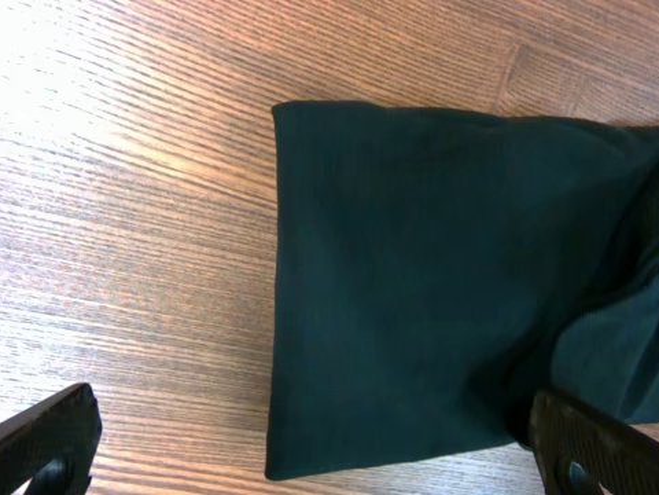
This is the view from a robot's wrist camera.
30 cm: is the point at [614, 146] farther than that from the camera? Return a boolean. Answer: False
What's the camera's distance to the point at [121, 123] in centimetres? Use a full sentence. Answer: The distance between the lens and the point at [121, 123] is 16.5 cm.
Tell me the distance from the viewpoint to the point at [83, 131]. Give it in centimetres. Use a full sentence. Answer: The point at [83, 131] is at a depth of 16.3 cm.
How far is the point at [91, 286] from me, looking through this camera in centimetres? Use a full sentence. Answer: The depth of the point at [91, 286] is 17.4 cm.
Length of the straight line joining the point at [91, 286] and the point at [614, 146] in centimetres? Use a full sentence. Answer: From the point at [91, 286] to the point at [614, 146] it is 24.3 cm.
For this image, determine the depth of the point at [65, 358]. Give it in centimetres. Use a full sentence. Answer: From where the picture was taken, the point at [65, 358] is about 17.8 cm away.
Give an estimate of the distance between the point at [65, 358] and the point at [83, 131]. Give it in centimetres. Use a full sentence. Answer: The segment joining the point at [65, 358] and the point at [83, 131] has a length of 9.1 cm.
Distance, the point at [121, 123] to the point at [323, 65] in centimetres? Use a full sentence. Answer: The real-world distance between the point at [121, 123] and the point at [323, 65] is approximately 8.1 cm.
